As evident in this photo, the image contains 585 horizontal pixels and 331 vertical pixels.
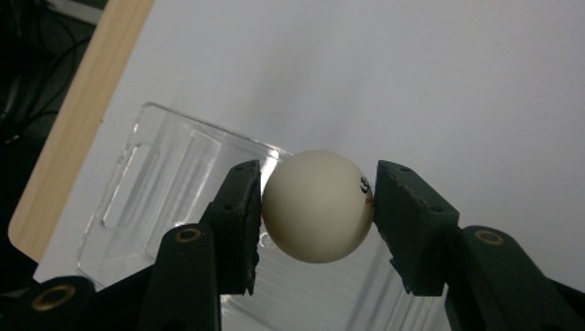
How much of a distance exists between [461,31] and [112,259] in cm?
43.3

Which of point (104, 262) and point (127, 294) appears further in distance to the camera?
point (104, 262)

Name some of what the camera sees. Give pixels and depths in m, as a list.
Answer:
- small round plastic ball (318, 206): 0.083 m

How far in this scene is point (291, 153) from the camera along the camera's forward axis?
30.0 centimetres

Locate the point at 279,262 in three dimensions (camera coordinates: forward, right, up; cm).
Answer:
(28.8, -1.3, -9.3)

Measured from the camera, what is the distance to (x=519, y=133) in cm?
25.2

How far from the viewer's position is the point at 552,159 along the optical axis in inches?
9.59

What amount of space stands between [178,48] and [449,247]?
1.200 ft

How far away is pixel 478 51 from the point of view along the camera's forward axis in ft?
0.880

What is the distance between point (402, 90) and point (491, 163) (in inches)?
3.94

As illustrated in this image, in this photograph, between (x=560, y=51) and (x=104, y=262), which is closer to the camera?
(x=560, y=51)

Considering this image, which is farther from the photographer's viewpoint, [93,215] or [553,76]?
[93,215]

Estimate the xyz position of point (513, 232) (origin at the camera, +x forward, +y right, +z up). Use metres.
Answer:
(0.244, 0.182, -0.055)

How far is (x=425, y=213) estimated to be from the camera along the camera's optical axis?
0.071 metres

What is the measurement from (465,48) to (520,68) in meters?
0.048

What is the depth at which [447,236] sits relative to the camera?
7.0 cm

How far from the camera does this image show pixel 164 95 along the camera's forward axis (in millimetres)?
349

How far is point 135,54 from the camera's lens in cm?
36.7
